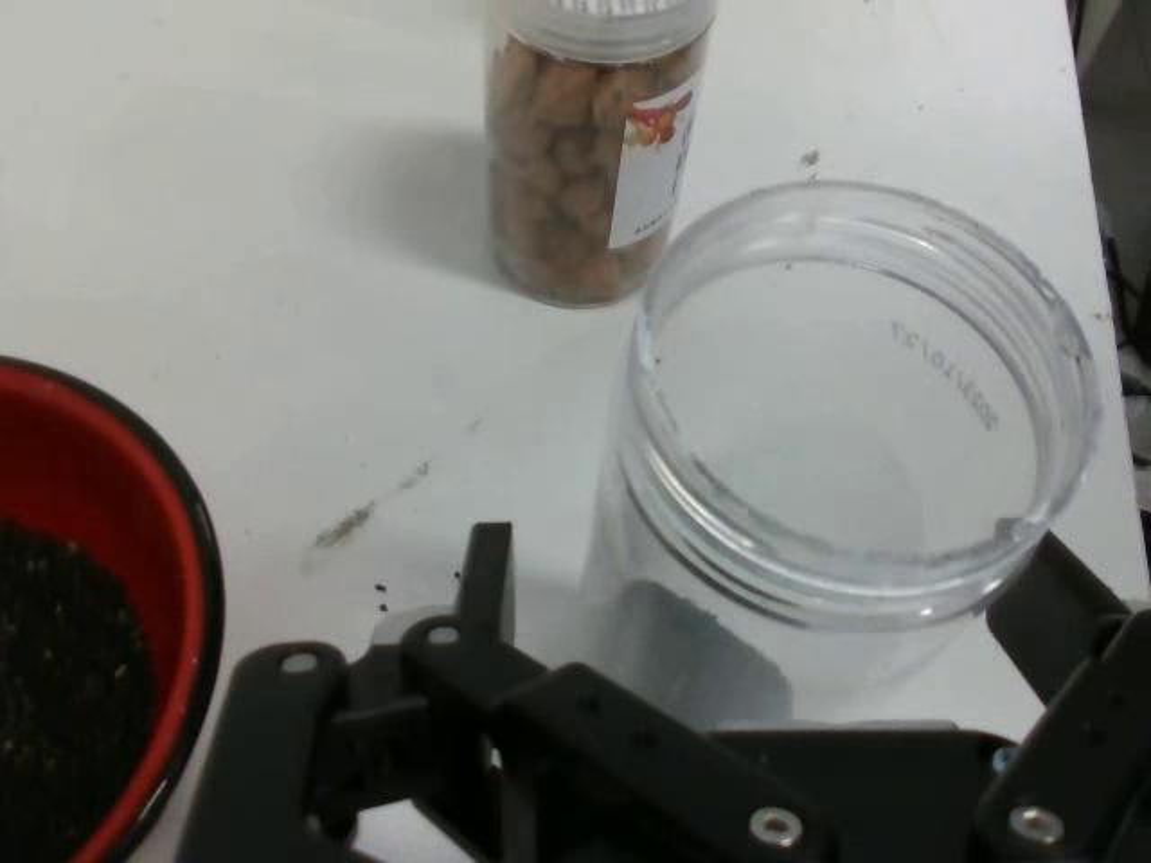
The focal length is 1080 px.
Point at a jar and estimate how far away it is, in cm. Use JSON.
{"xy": [594, 80], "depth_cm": 28.9}
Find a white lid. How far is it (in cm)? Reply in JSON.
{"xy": [597, 31], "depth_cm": 27.4}
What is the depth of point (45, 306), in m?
0.356
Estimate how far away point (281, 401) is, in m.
0.344
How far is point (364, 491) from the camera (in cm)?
32.9
